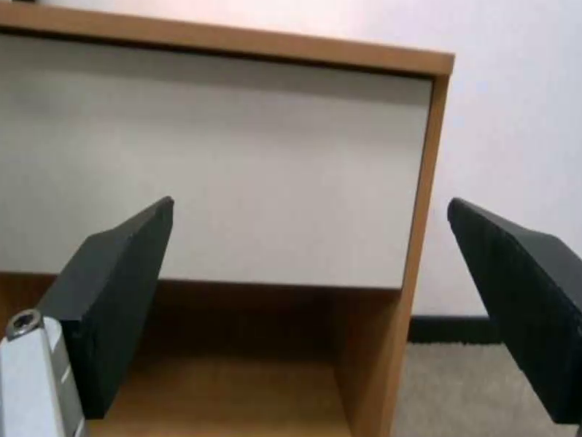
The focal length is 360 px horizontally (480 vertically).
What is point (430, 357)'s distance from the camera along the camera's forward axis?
76.3 cm

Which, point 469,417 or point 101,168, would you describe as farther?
point 469,417

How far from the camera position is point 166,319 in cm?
62.1

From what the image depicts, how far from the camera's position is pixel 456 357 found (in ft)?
2.535

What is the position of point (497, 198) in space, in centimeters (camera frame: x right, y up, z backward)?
(40.1, 2.9, -70.3)

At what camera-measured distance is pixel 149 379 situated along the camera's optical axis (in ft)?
1.699

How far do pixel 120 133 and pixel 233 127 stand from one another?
0.086 metres

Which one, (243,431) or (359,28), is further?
(359,28)

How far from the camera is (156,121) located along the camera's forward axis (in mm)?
265

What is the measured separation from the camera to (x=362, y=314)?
450mm

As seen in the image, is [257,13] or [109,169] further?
[257,13]

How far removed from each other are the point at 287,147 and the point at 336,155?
4.1 centimetres

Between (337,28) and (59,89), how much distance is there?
445 mm

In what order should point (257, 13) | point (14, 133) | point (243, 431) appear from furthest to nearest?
point (257, 13), point (243, 431), point (14, 133)

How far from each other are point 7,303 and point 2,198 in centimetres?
8.4

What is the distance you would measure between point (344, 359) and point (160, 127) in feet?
1.193

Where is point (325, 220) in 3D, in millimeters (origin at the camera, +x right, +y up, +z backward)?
(30, -1, -308)

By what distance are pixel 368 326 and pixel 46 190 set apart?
34.3cm

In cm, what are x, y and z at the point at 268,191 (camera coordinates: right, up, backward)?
(-1.8, 1.7, -29.3)

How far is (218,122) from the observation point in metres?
0.271

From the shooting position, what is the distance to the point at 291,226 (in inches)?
12.02

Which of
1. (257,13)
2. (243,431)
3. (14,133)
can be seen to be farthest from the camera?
(257,13)

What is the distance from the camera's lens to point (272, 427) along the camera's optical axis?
47.9cm
